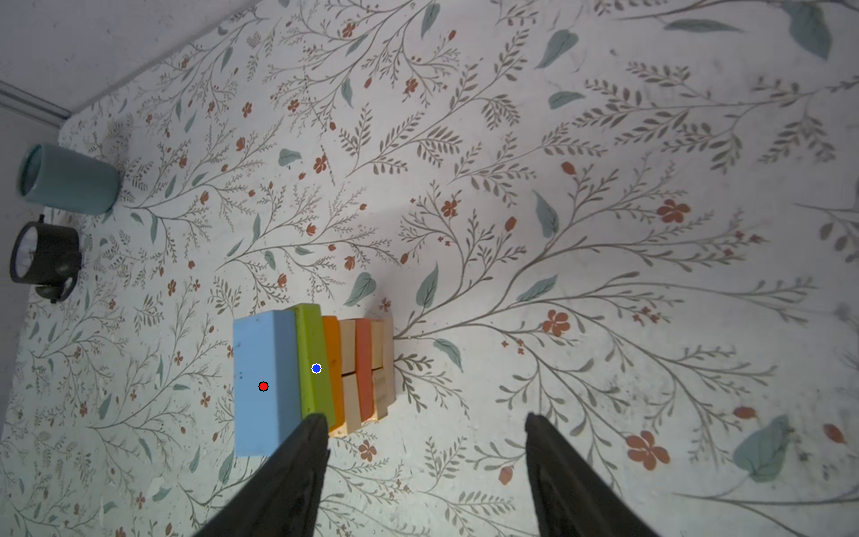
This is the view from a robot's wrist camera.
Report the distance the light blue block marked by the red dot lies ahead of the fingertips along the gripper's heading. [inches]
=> Roughly 1.6 in.
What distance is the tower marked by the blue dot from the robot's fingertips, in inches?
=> The fingertips are 3.3 in from the tower marked by the blue dot.
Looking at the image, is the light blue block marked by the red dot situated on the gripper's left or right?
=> Hmm, left.
